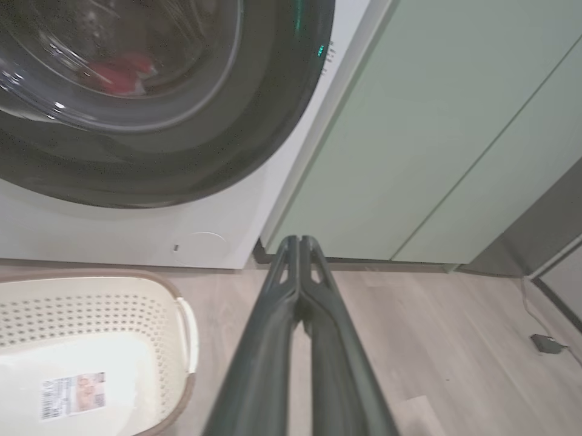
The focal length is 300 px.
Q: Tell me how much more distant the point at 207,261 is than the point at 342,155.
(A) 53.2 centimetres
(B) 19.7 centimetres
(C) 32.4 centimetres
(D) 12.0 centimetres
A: D
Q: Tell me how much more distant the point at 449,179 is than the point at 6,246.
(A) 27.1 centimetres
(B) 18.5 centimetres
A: B
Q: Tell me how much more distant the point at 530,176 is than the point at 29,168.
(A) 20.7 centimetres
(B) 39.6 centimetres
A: B
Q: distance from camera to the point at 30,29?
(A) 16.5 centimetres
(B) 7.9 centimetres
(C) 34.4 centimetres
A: C
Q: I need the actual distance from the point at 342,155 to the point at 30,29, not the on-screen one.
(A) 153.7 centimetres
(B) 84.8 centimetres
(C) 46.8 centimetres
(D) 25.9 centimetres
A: C
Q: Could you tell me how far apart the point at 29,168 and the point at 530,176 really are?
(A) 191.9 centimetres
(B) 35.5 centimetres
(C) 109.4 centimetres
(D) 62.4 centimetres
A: C
